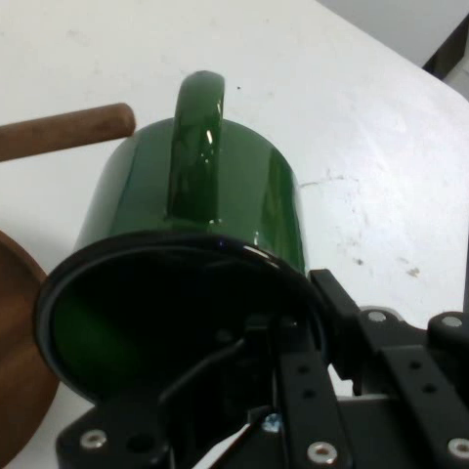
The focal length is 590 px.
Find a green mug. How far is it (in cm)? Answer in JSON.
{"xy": [189, 248], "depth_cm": 14.8}
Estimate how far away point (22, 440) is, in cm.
25.6
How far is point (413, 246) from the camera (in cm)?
45.5
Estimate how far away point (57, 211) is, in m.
0.34
